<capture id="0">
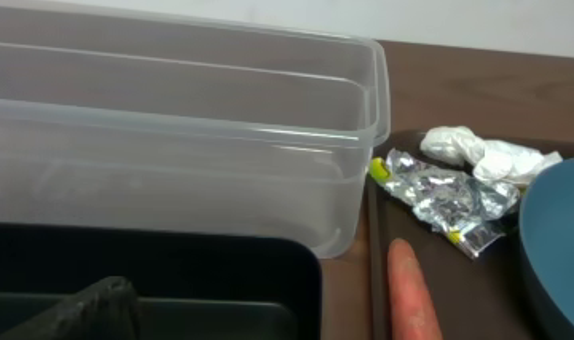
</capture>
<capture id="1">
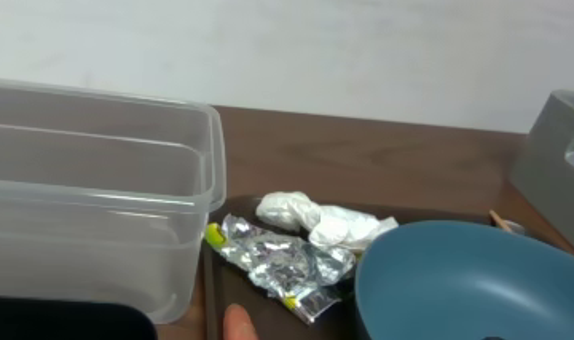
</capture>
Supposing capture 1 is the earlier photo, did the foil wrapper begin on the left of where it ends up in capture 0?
yes
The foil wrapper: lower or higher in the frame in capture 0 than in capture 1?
higher
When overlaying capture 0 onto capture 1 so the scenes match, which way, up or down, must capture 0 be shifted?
down
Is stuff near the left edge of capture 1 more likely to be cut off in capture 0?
no
